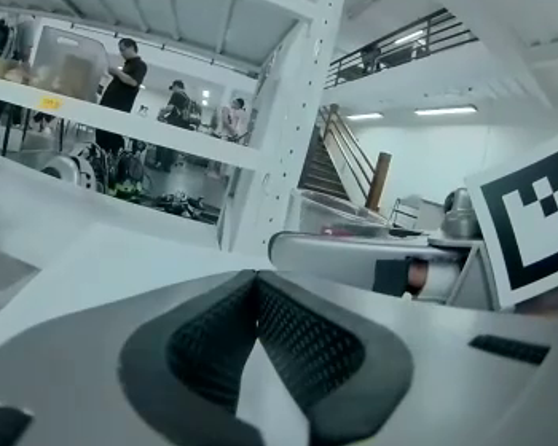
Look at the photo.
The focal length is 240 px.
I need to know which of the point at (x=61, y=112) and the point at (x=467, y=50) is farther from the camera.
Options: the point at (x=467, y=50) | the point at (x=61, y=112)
the point at (x=467, y=50)
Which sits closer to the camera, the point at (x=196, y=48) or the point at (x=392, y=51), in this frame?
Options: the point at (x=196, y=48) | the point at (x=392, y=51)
the point at (x=196, y=48)
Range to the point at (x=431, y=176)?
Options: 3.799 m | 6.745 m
3.799 m
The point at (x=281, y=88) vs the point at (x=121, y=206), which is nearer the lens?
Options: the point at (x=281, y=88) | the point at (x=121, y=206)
the point at (x=281, y=88)
